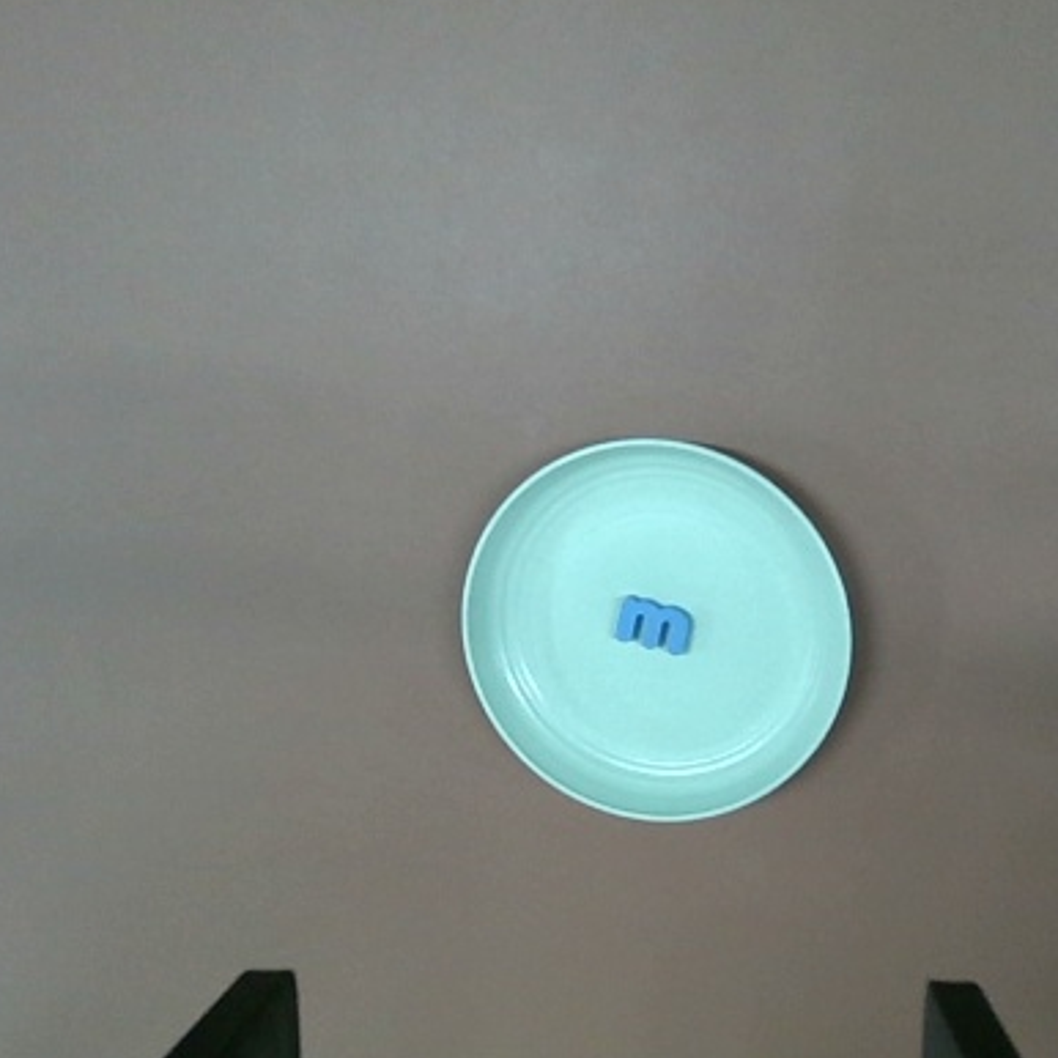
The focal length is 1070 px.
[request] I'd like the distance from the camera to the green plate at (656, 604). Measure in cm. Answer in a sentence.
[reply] From the lens, the green plate at (656, 604) is about 54.8 centimetres away.
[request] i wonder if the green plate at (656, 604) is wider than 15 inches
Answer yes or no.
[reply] no
